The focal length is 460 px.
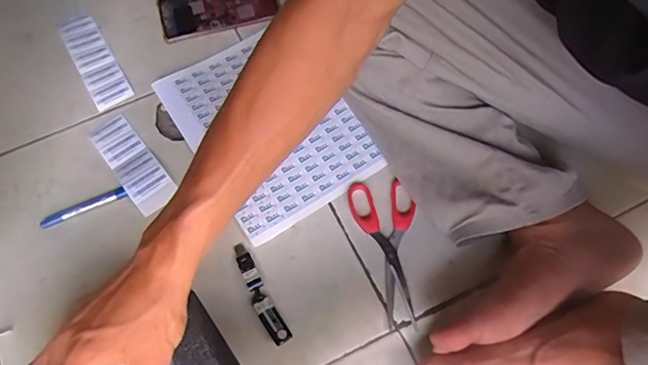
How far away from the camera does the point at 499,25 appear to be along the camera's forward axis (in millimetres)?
473

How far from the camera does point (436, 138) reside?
0.519 metres

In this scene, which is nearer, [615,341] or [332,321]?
[615,341]

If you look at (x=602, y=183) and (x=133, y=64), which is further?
(x=133, y=64)

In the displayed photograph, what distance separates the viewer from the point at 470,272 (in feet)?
1.687

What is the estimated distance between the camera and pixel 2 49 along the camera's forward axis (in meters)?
0.602

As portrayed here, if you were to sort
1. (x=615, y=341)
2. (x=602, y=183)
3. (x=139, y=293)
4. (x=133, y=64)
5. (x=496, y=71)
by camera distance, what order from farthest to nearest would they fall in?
1. (x=133, y=64)
2. (x=602, y=183)
3. (x=496, y=71)
4. (x=615, y=341)
5. (x=139, y=293)

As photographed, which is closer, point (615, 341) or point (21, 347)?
point (615, 341)

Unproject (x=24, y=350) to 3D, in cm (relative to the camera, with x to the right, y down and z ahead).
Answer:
(-32.6, 18.2, 47.8)

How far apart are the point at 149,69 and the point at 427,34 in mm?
366

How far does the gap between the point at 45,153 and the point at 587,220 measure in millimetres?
623

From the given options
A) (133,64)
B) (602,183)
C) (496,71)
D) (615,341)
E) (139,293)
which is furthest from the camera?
(133,64)

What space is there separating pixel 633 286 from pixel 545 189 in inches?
7.06

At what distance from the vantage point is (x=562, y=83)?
0.459 m

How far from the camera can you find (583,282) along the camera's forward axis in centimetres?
46.3

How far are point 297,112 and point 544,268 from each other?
11.65 inches

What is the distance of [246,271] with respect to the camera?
0.502 m

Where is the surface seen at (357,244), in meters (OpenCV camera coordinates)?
(0.038, 0.071, 0.530)

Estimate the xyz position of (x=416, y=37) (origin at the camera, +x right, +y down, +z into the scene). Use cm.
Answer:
(9.5, -14.9, 48.9)

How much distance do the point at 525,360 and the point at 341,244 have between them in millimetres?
214

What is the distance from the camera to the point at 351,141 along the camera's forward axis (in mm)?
578

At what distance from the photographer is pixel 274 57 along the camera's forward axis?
33.1 centimetres

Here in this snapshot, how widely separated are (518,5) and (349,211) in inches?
10.72
